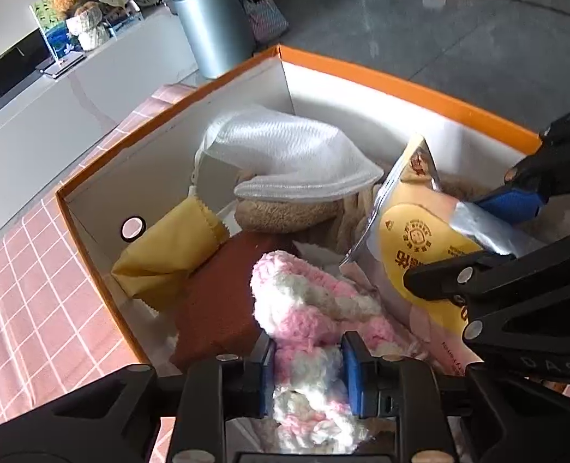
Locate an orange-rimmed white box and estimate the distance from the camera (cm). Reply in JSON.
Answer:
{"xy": [367, 78], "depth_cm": 25.8}

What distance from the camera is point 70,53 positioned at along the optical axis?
131.7 cm

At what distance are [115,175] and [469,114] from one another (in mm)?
235

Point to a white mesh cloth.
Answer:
(291, 154)

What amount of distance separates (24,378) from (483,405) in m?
0.337

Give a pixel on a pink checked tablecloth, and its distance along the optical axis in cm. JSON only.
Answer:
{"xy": [2, 296], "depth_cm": 34.6}

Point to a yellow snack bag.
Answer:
(414, 230)

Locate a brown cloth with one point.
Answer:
(220, 301)

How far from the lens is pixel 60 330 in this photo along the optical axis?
293 millimetres

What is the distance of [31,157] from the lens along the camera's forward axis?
47.94 inches

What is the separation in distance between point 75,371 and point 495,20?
5.903ft

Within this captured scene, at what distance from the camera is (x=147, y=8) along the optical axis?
1.384 meters

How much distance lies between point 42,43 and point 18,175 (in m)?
0.546

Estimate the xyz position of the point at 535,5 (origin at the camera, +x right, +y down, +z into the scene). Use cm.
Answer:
(115.7, -109.5, 143.4)

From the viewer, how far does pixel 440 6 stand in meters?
1.529

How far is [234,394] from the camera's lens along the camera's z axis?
0.093m

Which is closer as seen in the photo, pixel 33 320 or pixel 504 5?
pixel 33 320

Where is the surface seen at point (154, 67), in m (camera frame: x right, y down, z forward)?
(-0.505, -0.627, 1.414)

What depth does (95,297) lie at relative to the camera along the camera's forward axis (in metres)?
0.305

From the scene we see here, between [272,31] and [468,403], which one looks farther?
[272,31]

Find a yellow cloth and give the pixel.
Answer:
(174, 252)

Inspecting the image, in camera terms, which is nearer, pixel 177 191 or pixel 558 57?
pixel 177 191

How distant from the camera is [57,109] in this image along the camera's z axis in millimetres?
1222
